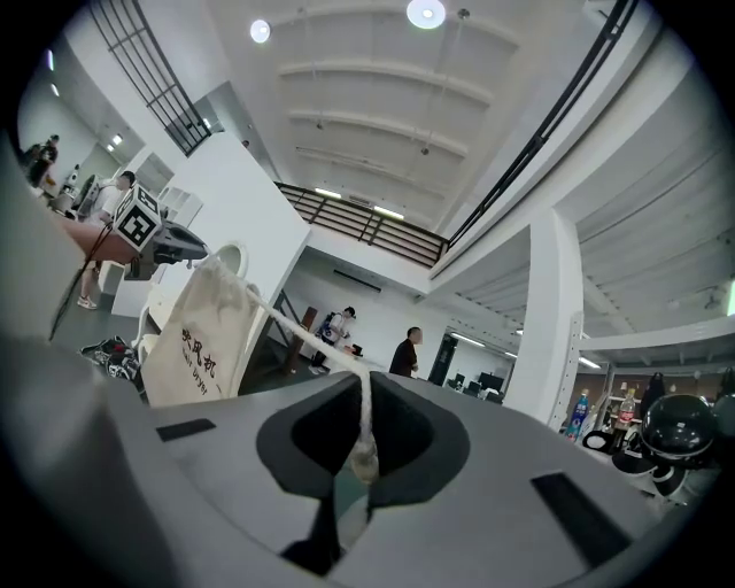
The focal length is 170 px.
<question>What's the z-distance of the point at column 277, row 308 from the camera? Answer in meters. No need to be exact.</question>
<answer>Maybe 1.78 meters.</answer>
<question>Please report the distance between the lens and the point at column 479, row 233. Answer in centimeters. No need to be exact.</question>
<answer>The point at column 479, row 233 sits about 159 centimeters away.</answer>
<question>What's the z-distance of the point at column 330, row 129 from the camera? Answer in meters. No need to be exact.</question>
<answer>The point at column 330, row 129 sits about 4.10 meters away.</answer>
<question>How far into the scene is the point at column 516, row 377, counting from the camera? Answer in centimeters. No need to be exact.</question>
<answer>Close to 65 centimeters.</answer>
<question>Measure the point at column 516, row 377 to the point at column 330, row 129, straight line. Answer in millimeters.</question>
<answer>Close to 6540 millimeters.</answer>
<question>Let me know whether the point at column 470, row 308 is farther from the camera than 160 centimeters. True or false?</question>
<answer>true</answer>
